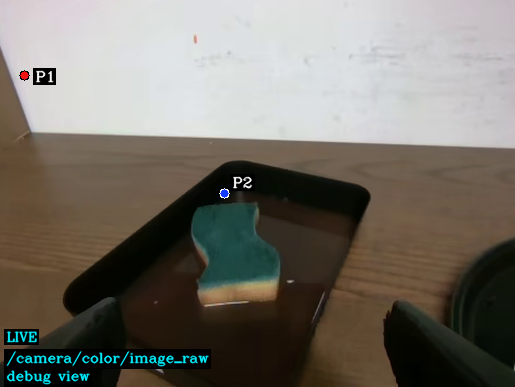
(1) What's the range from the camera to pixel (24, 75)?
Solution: 62.1 centimetres
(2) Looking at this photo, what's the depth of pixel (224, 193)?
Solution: 44.7 centimetres
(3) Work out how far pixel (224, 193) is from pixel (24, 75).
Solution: 46.4 centimetres
